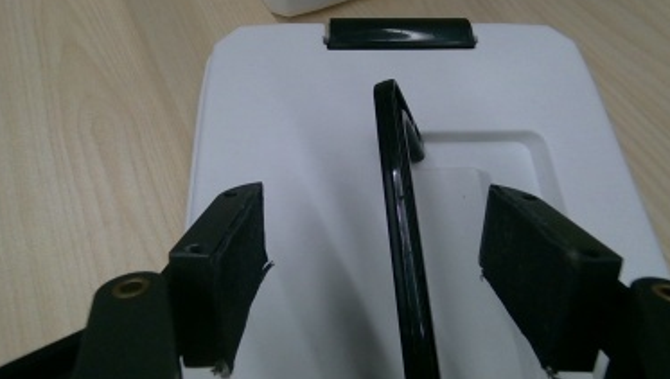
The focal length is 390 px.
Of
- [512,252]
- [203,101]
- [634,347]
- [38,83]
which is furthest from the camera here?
[38,83]

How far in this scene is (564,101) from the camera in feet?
0.56

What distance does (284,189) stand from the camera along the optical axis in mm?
149

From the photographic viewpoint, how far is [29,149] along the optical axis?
0.590 feet

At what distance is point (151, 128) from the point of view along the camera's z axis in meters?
0.19

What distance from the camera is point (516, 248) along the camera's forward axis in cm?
8.5

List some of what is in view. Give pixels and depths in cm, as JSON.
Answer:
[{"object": "black latch", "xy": [399, 31], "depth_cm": 17.5}, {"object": "white lid", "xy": [297, 128], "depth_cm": 15.9}]

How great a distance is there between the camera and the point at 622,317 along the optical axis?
0.07 m

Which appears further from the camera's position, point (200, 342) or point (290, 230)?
point (290, 230)

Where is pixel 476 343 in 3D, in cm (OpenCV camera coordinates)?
(4.8, 5.2, 13.3)

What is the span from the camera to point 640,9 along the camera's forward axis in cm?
23.4

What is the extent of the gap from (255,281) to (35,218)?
0.14m

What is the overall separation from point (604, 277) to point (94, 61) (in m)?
0.23

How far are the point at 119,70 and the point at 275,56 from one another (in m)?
0.09

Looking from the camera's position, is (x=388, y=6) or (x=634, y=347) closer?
(x=634, y=347)

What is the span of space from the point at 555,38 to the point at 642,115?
0.07 metres

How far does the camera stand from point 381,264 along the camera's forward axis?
141 millimetres

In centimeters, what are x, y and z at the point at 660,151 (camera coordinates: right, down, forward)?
(16.5, -1.9, 19.6)
